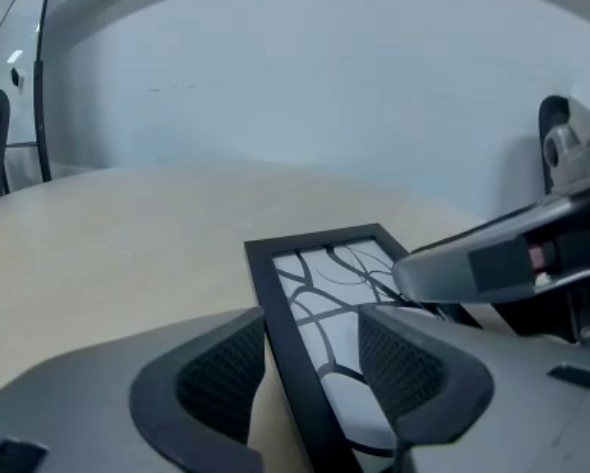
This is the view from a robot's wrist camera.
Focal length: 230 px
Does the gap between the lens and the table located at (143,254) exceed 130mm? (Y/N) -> Y
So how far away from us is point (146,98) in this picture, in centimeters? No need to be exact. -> It's about 68cm away.
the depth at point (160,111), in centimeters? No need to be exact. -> Its depth is about 69cm.
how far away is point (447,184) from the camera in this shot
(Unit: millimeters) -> Close to 535mm.
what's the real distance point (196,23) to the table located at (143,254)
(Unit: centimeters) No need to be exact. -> About 77cm, straight-line.
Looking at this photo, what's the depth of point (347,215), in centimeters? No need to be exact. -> Close to 31cm.
